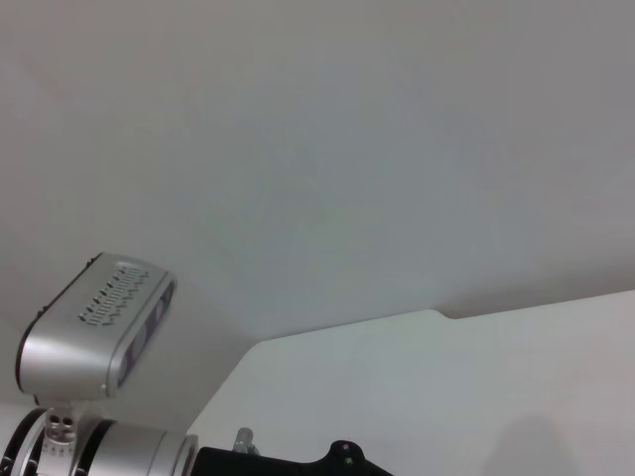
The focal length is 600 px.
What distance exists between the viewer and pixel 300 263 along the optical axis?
703mm

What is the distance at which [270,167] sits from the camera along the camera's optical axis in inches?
24.49

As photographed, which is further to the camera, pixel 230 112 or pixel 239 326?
pixel 239 326

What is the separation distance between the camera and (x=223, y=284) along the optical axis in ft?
2.601

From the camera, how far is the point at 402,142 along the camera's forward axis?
0.534m

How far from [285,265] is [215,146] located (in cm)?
16.8

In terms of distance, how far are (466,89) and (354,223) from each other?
0.202 m

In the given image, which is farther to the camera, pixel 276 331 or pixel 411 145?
pixel 276 331

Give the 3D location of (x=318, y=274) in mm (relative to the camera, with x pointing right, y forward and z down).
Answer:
(-6, 702, 41)

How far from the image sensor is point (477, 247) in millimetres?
576

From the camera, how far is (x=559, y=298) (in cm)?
56.7

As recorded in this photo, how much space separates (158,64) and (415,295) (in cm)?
35.4

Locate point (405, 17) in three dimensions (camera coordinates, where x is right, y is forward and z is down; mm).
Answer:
(60, 444, -163)

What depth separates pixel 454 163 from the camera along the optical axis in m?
0.527

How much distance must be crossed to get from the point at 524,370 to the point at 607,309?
3.19 inches

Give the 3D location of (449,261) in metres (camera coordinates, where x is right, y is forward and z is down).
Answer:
(0.126, 0.603, 0.022)

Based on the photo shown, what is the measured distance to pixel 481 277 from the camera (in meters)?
0.598

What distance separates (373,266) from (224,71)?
25.5 centimetres

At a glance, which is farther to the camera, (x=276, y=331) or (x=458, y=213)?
(x=276, y=331)

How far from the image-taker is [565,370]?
461 mm

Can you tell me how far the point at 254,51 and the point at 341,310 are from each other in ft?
1.097
